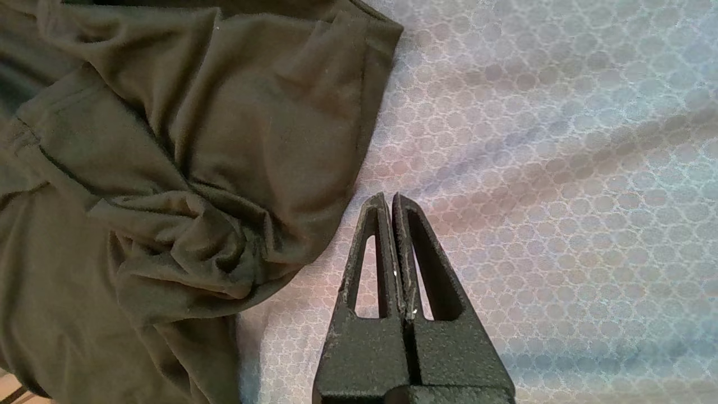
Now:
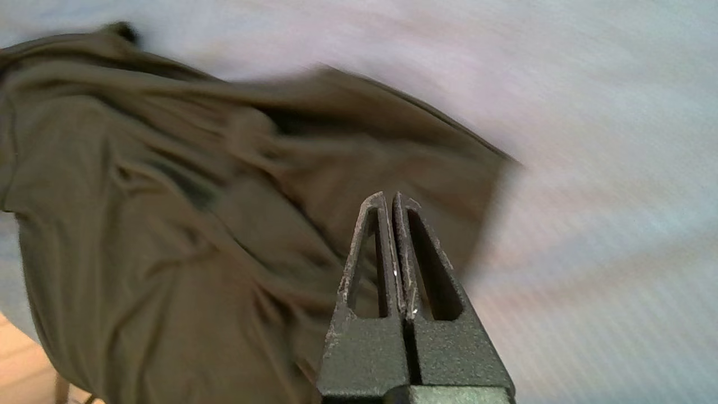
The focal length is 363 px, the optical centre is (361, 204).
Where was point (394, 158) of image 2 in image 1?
[245, 34]
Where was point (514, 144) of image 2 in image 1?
[401, 4]
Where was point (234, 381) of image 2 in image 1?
[102, 333]
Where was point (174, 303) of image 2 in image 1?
[29, 244]
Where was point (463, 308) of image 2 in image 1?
on the gripper
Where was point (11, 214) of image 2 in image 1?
out of view
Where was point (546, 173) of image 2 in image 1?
[444, 46]
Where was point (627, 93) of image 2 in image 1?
out of view
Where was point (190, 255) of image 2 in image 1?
[36, 183]
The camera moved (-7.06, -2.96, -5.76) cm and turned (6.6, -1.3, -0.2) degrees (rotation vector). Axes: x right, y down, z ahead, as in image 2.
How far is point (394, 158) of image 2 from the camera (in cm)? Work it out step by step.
In image 1: (245, 34)
Lens distortion: small
With the camera's turn undone = (245, 34) rotated by (-6.6, 1.3, 0.2) degrees = (259, 83)
Parallax in x = 259 − 394 = -135 px
Pixels from centre = 259 − 361 = -102 px
Depth = (focal length × move right − pixels from centre × move ahead) ÷ parallax = (363 × (-7.06) − (-102) × (-5.76)) ÷ (-135) = (-2562.78 − 587.52) ÷ (-135) = -3150.3 ÷ (-135) = 23.3 cm
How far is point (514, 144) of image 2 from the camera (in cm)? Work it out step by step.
In image 1: (401, 4)
Lens distortion: small
With the camera's turn undone = (401, 4) rotated by (-6.6, 1.3, 0.2) degrees = (408, 55)
Parallax in x = 408 − 514 = -106 px
Pixels from centre = 408 − 361 = 47 px
Depth = (focal length × move right − pixels from centre × move ahead) ÷ parallax = (363 × (-7.06) − 47 × (-5.76)) ÷ (-106) = (-2562.78 − (-270.72)) ÷ (-106) = -2292.06 ÷ (-106) = 21.6 cm
